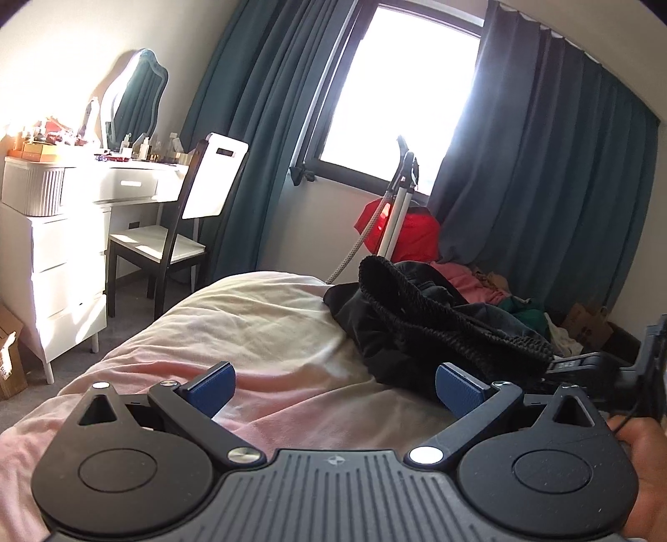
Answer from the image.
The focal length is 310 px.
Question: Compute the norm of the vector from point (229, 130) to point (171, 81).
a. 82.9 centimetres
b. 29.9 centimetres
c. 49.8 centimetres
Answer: c.

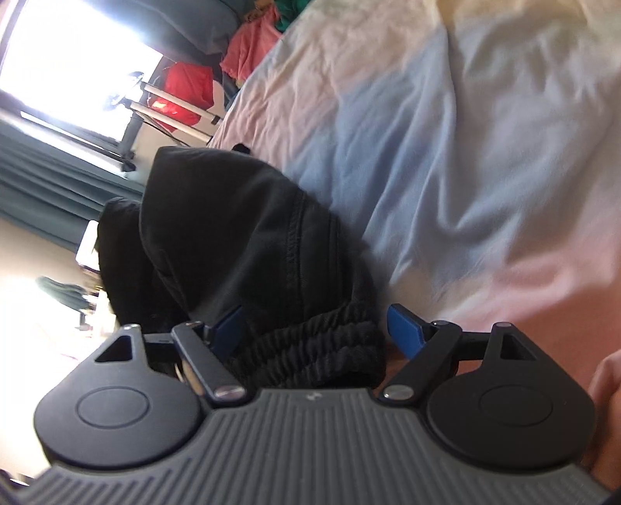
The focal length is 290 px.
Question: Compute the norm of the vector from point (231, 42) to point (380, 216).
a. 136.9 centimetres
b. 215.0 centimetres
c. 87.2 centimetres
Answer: a.

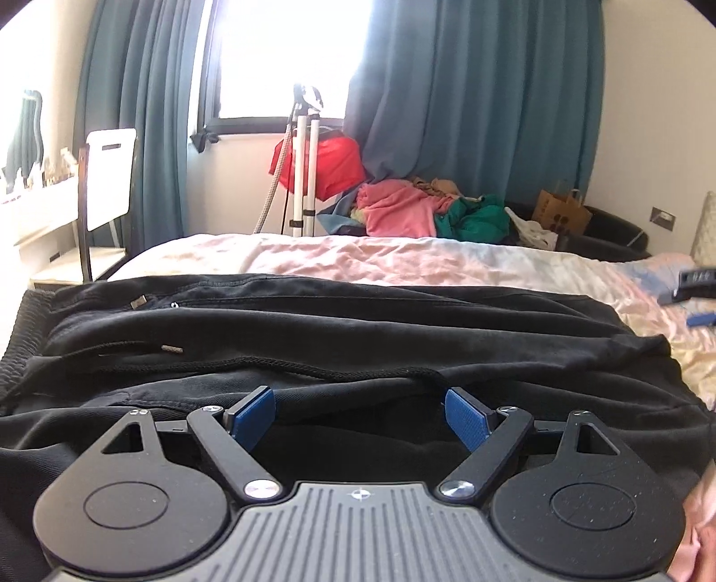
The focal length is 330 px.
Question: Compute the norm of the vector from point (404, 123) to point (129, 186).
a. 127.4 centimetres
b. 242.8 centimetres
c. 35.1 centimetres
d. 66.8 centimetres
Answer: a.

